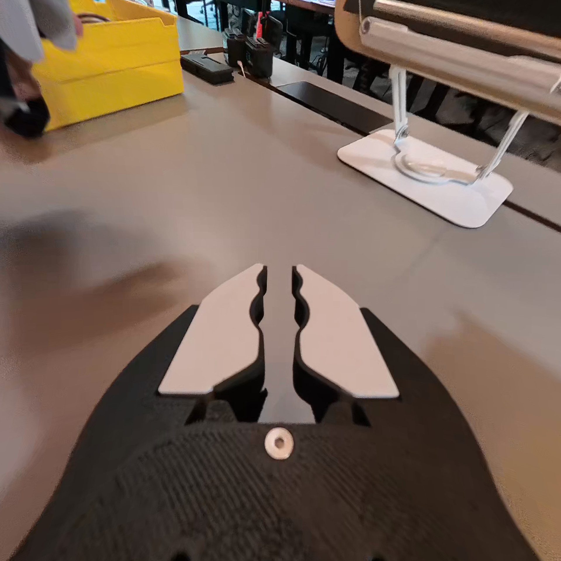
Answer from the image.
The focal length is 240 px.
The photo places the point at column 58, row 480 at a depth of 134 millimeters.
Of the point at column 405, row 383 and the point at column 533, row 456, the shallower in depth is the point at column 405, row 383.
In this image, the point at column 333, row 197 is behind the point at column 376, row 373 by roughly 236 millimeters.
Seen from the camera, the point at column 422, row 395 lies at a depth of 64 millimeters.
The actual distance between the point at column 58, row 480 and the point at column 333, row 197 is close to 342 millimeters.
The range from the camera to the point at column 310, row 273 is 119 millimeters.
